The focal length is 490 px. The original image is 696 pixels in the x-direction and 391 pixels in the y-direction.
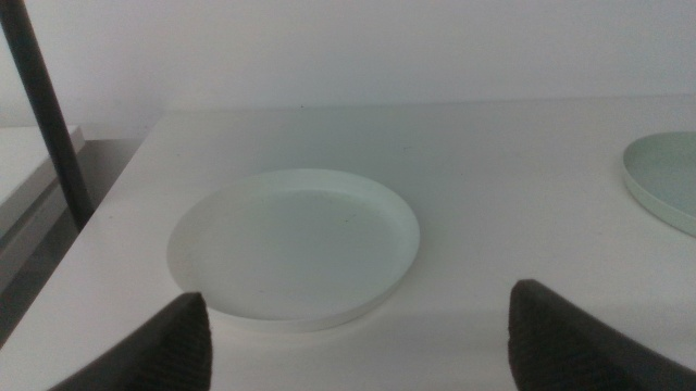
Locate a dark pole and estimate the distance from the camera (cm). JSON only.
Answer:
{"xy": [47, 109], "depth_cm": 40.2}

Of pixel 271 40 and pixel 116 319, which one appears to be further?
pixel 271 40

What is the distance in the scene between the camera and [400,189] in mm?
451

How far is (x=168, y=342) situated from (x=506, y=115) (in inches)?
21.88

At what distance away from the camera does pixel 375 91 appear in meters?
0.61

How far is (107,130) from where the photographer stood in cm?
62.8

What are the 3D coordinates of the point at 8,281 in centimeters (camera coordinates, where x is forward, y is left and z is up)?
(44.0, 30.8, -7.5)

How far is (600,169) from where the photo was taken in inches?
18.59

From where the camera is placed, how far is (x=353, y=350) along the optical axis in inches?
11.57

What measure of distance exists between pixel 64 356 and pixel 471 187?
0.34 m

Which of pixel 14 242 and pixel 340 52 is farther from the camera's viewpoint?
pixel 340 52

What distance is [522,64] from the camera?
591 mm

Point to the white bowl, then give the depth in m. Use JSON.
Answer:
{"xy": [295, 244], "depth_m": 0.379}

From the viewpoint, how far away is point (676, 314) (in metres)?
0.31

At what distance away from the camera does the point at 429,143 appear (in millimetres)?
531

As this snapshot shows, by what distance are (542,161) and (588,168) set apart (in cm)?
4.2

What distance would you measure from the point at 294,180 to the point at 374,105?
0.22m

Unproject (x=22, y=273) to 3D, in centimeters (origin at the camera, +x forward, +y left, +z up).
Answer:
(46.6, 31.2, -7.1)

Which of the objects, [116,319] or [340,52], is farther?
[340,52]
